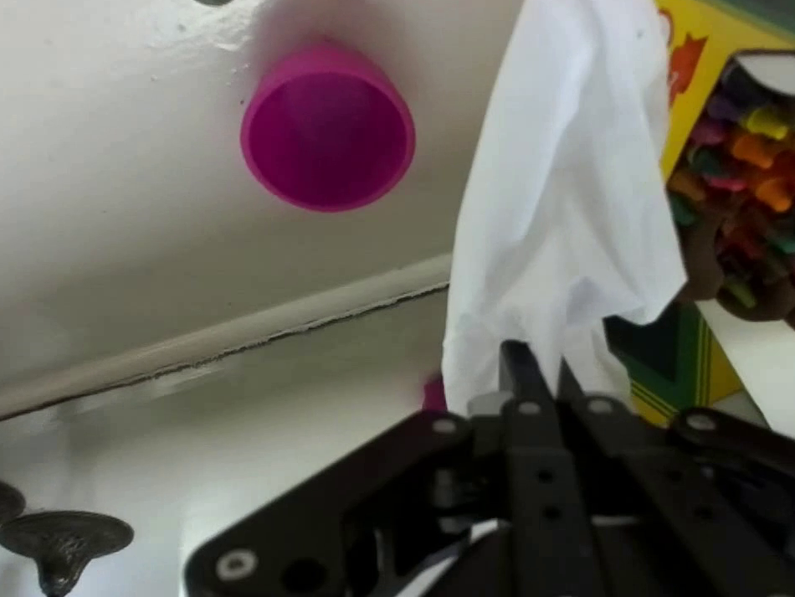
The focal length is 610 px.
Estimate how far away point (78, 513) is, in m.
0.457
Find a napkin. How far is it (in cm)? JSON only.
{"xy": [568, 162], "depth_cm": 14.7}
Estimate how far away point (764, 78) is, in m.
0.143
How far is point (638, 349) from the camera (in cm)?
32.1
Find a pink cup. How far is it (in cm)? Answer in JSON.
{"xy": [326, 127], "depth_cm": 23.3}
